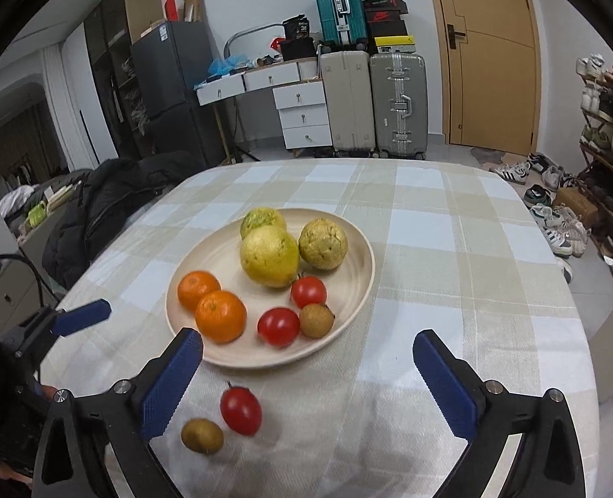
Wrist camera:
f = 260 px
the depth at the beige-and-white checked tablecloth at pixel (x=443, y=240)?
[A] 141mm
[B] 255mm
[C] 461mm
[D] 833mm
B
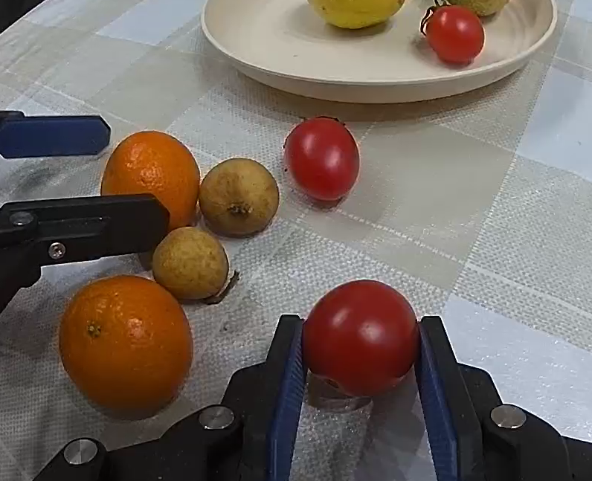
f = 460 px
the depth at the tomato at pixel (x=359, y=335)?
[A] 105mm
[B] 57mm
A
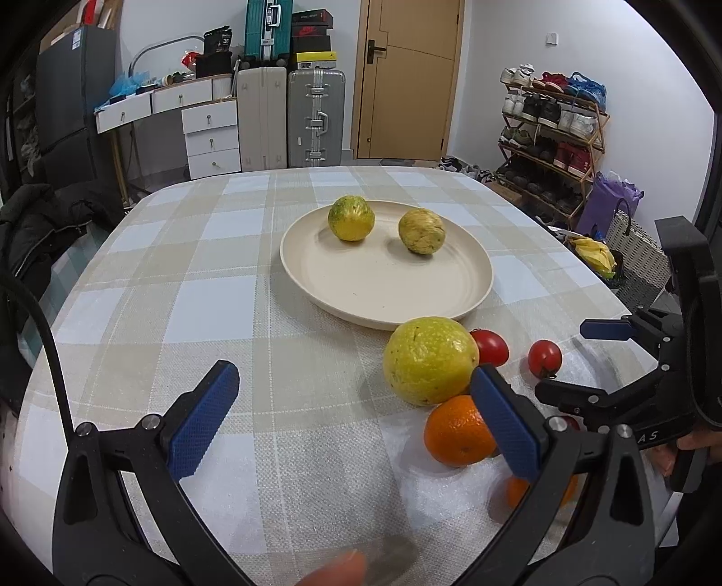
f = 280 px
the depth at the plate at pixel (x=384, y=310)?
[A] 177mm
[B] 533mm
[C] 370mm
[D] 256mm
D
